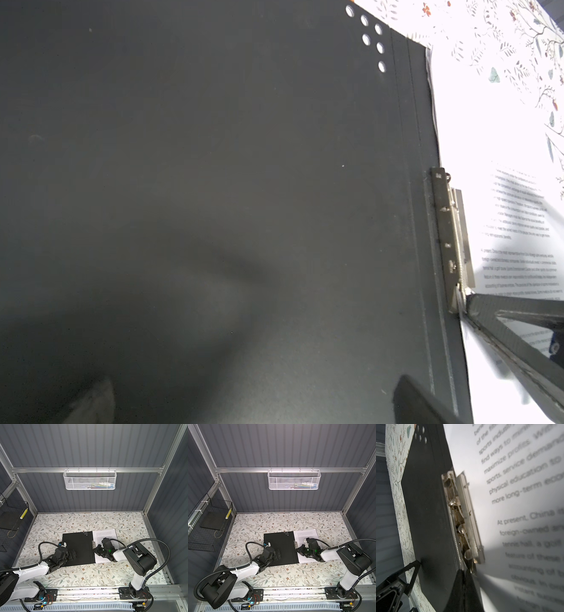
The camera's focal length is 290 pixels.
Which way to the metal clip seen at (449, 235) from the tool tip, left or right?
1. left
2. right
2.

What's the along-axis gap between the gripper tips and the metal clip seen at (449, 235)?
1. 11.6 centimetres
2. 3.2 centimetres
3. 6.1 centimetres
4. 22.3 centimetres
1.

